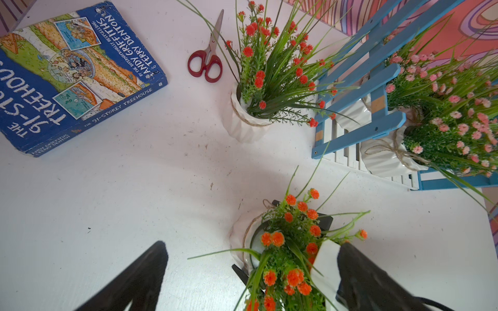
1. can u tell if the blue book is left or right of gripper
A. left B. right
A
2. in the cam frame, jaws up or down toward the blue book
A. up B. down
A
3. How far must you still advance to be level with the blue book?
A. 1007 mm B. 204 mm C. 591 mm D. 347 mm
B
